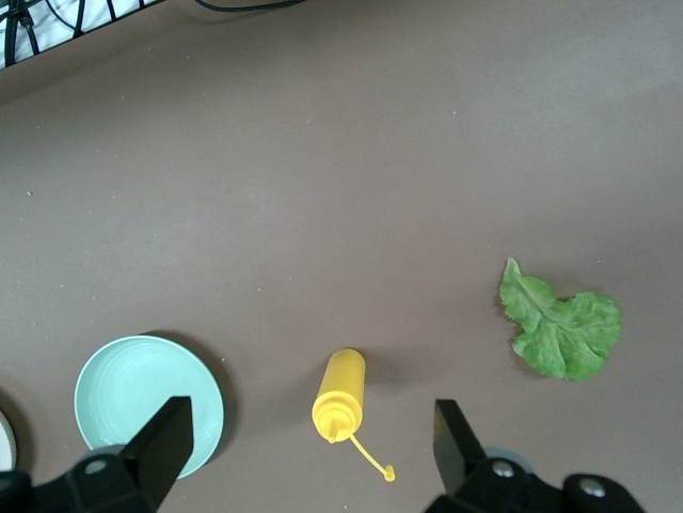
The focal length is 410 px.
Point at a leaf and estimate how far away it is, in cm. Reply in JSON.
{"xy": [568, 339], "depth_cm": 48.9}
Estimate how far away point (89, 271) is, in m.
0.54
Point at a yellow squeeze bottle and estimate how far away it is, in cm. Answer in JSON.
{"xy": [337, 406], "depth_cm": 37.7}
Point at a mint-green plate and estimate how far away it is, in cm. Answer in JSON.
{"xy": [129, 378], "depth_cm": 54.2}
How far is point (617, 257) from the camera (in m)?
0.48
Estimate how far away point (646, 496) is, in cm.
51.3
